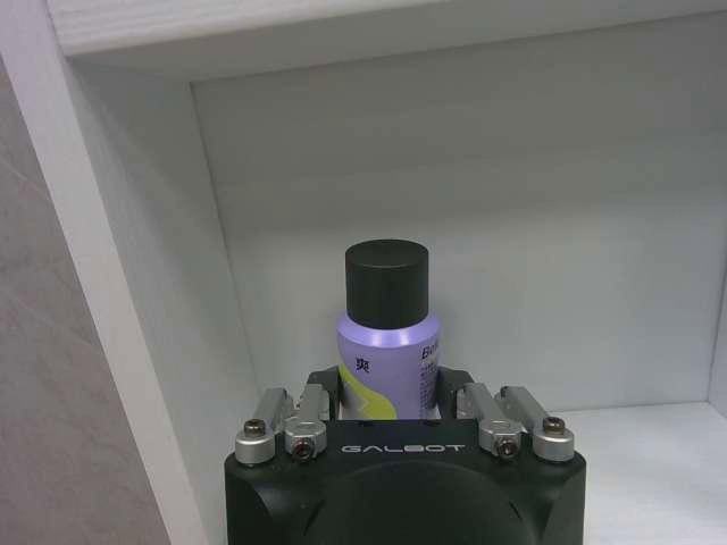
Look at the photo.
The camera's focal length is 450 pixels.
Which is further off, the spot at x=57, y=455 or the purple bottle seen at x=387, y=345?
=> the spot at x=57, y=455
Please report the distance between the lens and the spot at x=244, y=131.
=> about 8.6 inches
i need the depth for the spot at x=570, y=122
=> about 8.4 inches
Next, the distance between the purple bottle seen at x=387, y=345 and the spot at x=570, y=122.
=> about 5.5 inches
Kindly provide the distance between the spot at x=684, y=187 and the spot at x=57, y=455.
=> about 16.7 inches
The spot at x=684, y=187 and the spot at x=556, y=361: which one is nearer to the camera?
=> the spot at x=684, y=187
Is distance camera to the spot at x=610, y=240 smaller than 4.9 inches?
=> no
